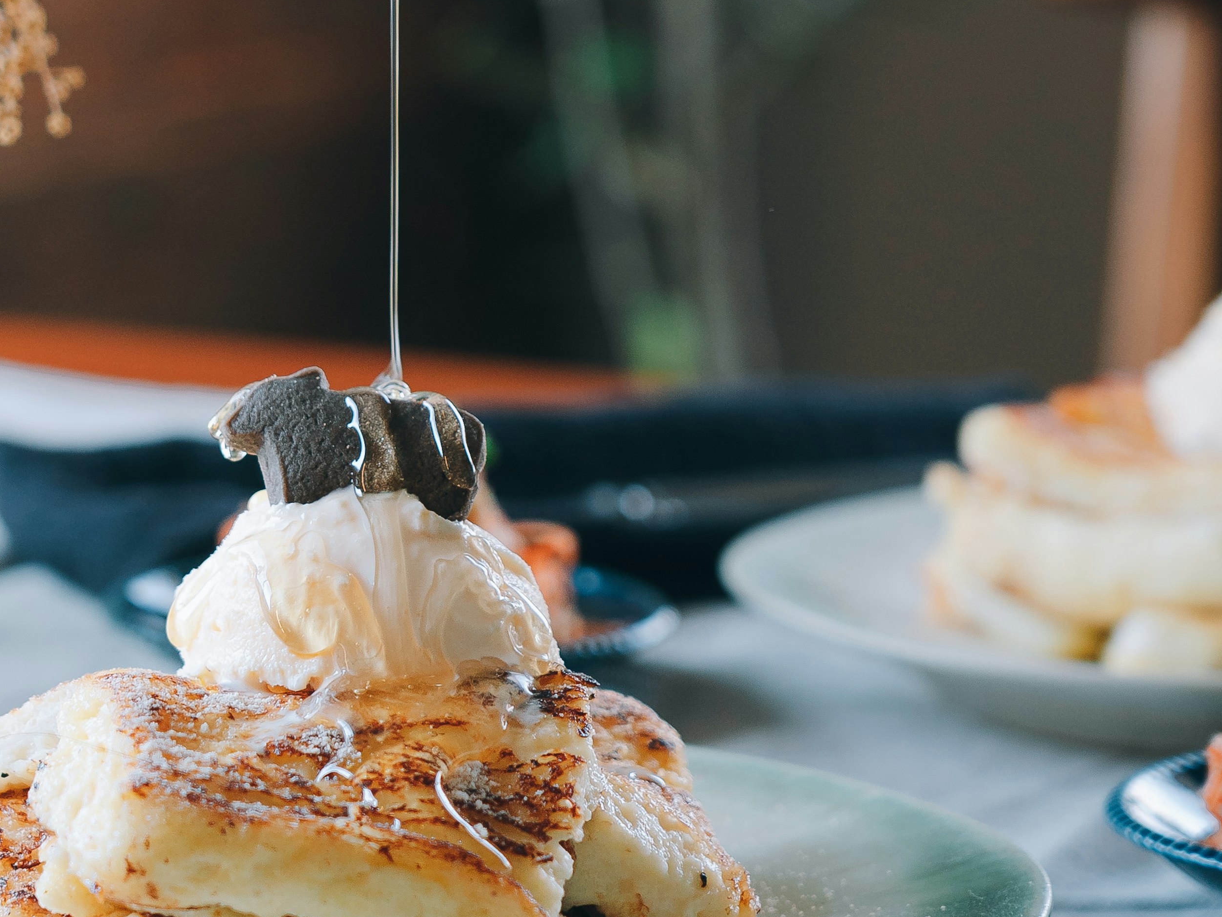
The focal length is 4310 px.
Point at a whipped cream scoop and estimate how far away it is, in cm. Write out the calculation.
Position in the image: (357, 597)
Edges: (177, 597), (540, 600)
Size in the image = √((540 − 177)² + (600 − 597)²) = 363 px
True size ≈ 6.4 cm
Distance = focal length × true size / size in the image = 4310 × 6.4 / 363 = 76.0 cm
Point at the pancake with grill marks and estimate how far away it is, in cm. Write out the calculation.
Position in the image: (332, 806)
Edges: (38, 784), (580, 829)
Size in the image = √((580 − 38)² + (829 − 784)²) = 544 px
True size ≈ 8.9 cm
Distance = focal length × true size / size in the image = 4310 × 8.9 / 544 = 70.5 cm
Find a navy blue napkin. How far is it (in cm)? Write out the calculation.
Position in the image: (535, 462)
Edges: (2, 513), (1017, 394)
Size in the image = √((1017 − 2)² + (513 − 394)²) = 1022 px
True size ≈ 27.4 cm
Distance = focal length × true size / size in the image = 4310 × 27.4 / 1022 = 115.6 cm
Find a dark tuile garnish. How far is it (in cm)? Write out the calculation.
Position in the image: (354, 442)
Edges: (213, 420), (481, 462)
Size in the image = √((481 − 213)² + (462 − 420)²) = 271 px
True size ≈ 4.9 cm
Distance = focal length × true size / size in the image = 4310 × 4.9 / 271 = 77.9 cm
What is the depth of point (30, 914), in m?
0.723
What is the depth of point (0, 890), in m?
0.731
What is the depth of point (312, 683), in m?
0.754
